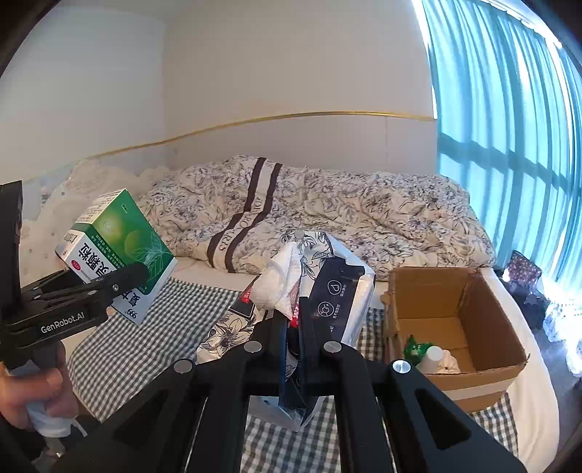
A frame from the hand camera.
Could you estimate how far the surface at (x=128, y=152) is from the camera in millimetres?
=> 1265 mm.
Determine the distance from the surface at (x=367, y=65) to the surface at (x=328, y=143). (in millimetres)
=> 591 mm.
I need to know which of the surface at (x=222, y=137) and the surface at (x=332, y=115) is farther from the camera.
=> The surface at (x=222, y=137).
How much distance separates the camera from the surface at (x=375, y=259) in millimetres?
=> 646 mm.
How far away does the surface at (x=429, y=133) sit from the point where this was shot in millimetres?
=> 1042 mm.
